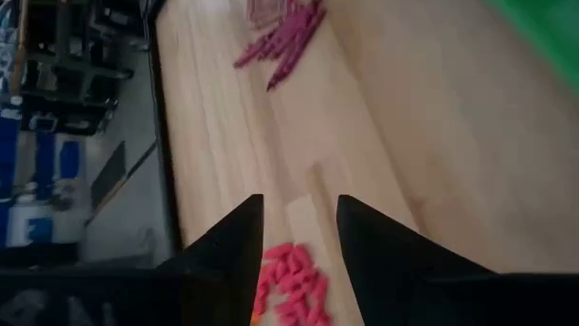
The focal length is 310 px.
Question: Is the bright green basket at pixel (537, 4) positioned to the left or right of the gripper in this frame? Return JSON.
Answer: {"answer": "right"}

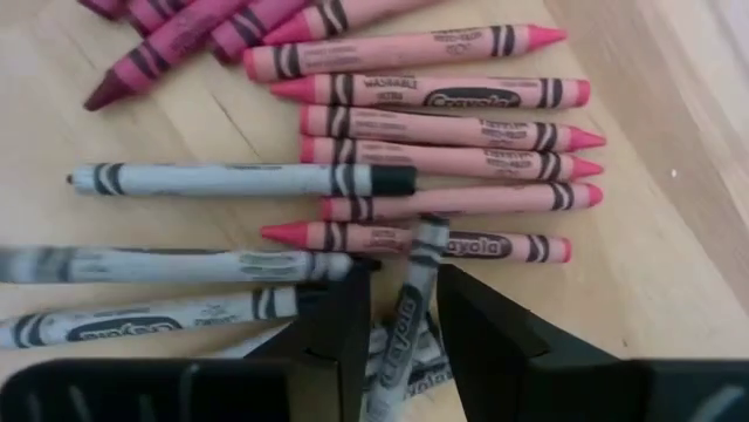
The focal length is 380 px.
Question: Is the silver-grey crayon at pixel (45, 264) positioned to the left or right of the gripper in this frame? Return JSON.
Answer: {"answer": "left"}

